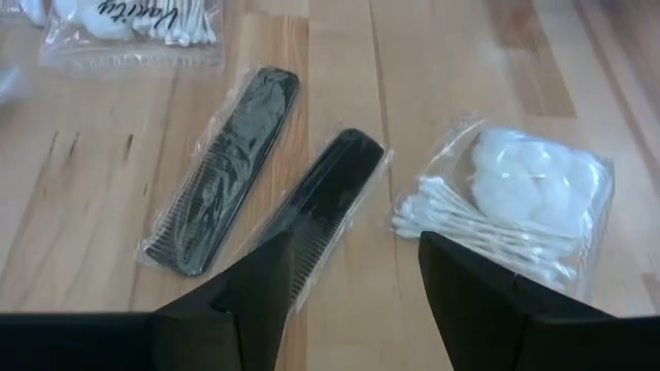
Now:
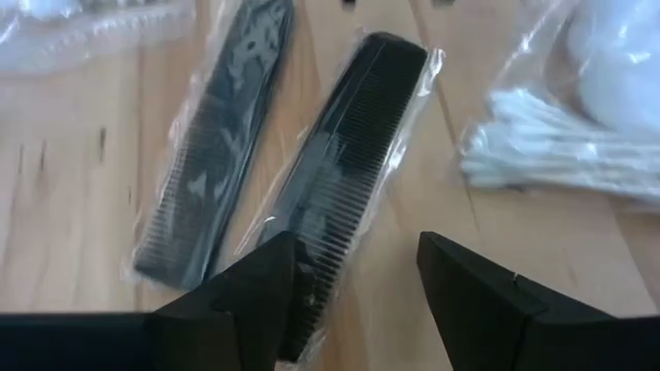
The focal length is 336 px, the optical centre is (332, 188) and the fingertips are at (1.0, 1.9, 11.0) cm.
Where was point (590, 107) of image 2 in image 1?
[476, 199]
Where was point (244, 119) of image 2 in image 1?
[249, 158]
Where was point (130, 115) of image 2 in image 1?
[157, 130]
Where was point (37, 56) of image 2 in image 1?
[88, 64]
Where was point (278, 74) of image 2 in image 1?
[279, 132]
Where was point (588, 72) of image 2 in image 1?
[477, 177]
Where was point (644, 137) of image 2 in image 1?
[499, 224]
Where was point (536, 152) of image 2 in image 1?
[439, 219]
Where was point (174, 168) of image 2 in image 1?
[189, 180]
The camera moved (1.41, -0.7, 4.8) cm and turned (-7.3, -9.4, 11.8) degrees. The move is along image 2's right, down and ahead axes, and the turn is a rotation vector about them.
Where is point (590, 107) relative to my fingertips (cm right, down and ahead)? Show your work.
Match in image 1: (476, 199)
Lens distortion: small
With the camera's turn undone = (476, 199) rotated by (7.3, 9.4, -11.8) degrees = (543, 116)
Parallax in x = 543 - 590 = -47 px
Pixels from centre = 543 - 332 = 211 px
Depth = (focal length · move right - pixels from centre · move ahead) / parallax = (336 · 1.41 - 211 · 4.8) / (-47) = (473.76 - 1012.8) / (-47) = -539.04 / (-47) = 11.5 cm
Right of the camera ≈ 9.0 cm
Down from the camera ≈ -2.8 cm
From the fingertips = (right, down, depth) - fingertips = (9.0, -2.8, 11.5) - (1.0, 1.9, 11.0) = (8.0, -4.7, 0.5) cm
If I closed now, would that point be between the fingertips? no
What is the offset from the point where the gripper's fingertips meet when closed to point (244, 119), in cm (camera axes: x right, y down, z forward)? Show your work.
Match in image 1: (249, 158)
Lens distortion: small
With the camera's turn undone = (249, 158) rotated by (7.3, 9.4, -11.8) degrees = (296, 128)
Parallax in x = 296 - 244 = 52 px
Pixels from centre = 296 - 332 = -36 px
Depth = (focal length · move right - pixels from centre · move ahead) / parallax = (336 · 1.41 - (-36) · 4.8) / 52 = (473.76 - (-172.8)) / 52 = 646.56 / 52 = 12.4 cm
Right of the camera = (x - centre x) · depth / focal length = (244 - 332) · 12.4 / 336 = -3.2 cm
Down from the camera = (y - centre y) · depth / focal length = (119 - 188) · 12.4 / 336 = -2.5 cm
From the fingertips = (right, down, depth) - fingertips = (-3.2, -2.5, 12.4) - (1.0, 1.9, 11.0) = (-4.2, -4.4, 1.4) cm
If I closed now, would that point be between the fingertips? no
